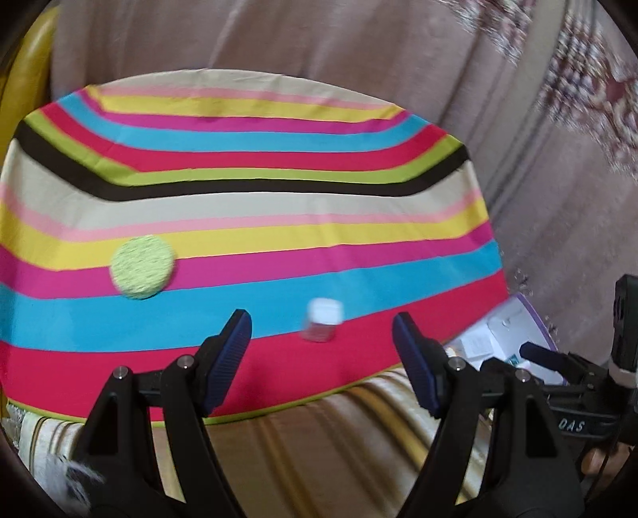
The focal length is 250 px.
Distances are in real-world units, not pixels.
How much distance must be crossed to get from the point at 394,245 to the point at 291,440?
12.02 inches

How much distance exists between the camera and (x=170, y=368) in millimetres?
67

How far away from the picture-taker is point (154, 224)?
26.2 centimetres

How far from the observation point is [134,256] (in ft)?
0.678

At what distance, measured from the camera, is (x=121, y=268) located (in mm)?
191

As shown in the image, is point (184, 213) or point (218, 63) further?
point (218, 63)

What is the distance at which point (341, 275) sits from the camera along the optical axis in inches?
11.49

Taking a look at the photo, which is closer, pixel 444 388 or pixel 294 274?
pixel 444 388

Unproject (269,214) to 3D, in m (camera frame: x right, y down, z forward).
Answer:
(-0.074, -0.050, 0.336)

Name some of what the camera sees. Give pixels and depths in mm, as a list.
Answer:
- striped cloth [255, 207]: 340 mm

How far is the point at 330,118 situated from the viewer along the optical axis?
21.90 inches

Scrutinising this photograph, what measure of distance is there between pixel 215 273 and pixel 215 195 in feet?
0.482

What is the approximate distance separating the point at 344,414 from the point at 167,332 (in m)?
0.168

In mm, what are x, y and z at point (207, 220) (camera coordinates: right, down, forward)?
(-151, -38, 295)

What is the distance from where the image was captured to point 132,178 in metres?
0.305

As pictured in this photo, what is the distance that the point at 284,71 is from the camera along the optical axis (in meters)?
0.474

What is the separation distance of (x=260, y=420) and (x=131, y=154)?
0.460 metres

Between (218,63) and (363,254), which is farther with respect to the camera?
(218,63)
